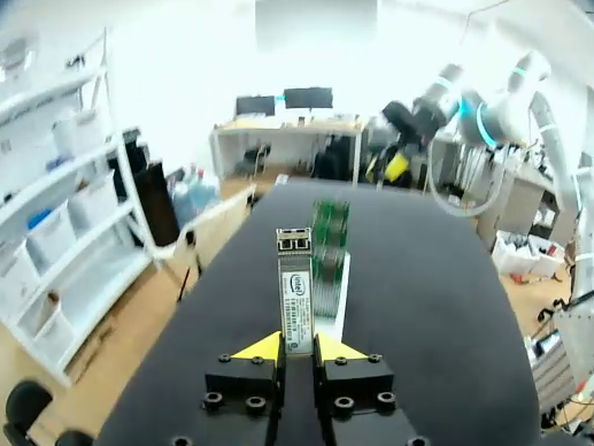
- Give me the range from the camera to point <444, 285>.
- 43 centimeters
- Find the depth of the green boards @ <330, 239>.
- 36 centimeters
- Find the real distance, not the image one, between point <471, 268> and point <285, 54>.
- 327 centimeters
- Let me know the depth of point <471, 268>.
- 46 centimeters
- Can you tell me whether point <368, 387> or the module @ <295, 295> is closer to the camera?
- point <368, 387>
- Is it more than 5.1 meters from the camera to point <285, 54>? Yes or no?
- no
